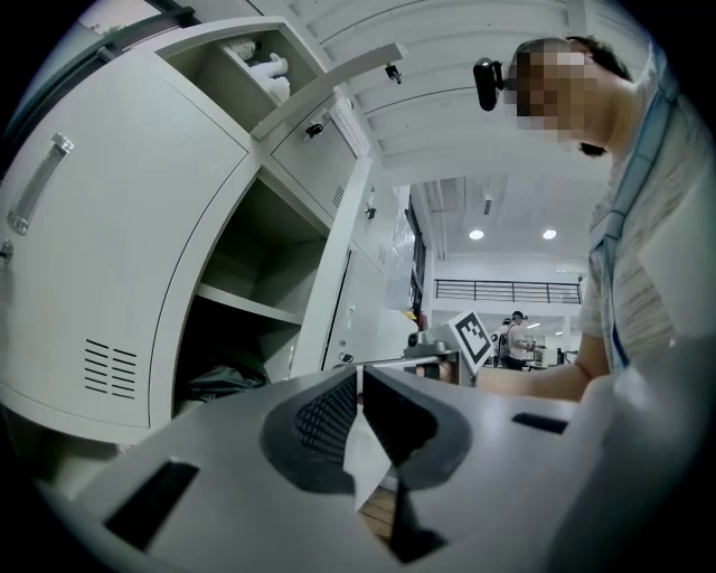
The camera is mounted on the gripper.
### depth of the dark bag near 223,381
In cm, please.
23.7 cm

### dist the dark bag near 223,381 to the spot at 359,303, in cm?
39.4 cm

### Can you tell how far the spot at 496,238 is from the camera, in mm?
4627 mm

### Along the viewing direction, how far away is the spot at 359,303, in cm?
51.5 cm

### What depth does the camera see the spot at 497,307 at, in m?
4.906 m

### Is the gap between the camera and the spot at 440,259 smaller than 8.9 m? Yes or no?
yes

